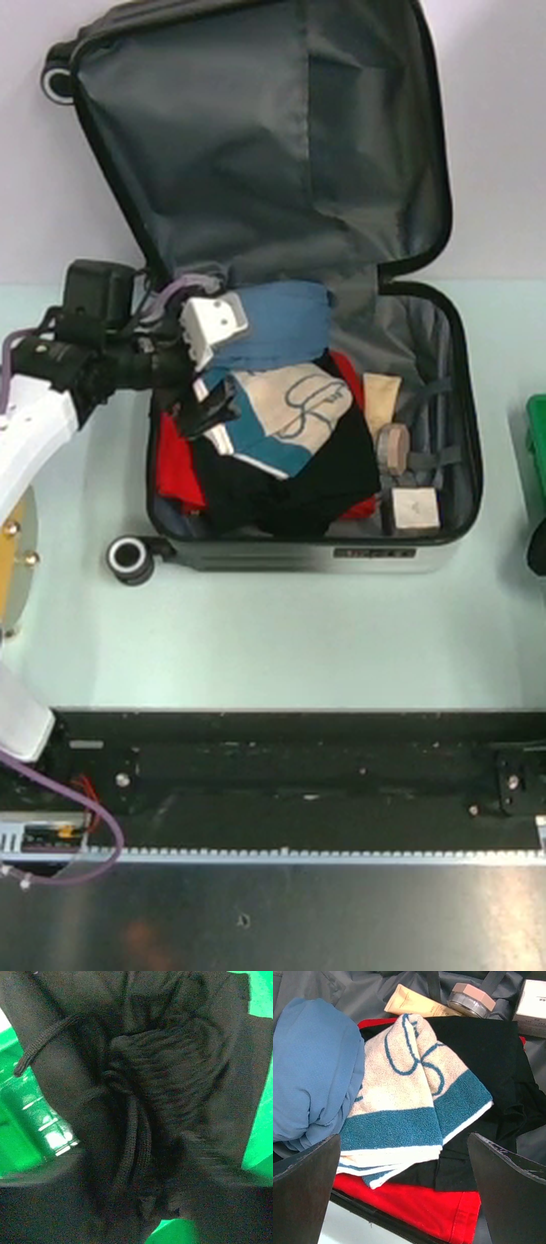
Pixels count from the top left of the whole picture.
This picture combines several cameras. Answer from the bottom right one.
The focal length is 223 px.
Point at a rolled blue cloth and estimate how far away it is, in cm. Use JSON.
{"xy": [314, 1067], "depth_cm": 24.1}
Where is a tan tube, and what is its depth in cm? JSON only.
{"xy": [413, 1002], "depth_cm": 35.9}
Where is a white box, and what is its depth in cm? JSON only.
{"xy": [541, 999], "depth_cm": 29.9}
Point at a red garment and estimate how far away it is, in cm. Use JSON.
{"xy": [415, 1210], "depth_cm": 25.5}
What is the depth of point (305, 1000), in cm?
28.3
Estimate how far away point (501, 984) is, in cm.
32.9
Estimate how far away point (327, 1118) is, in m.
0.250
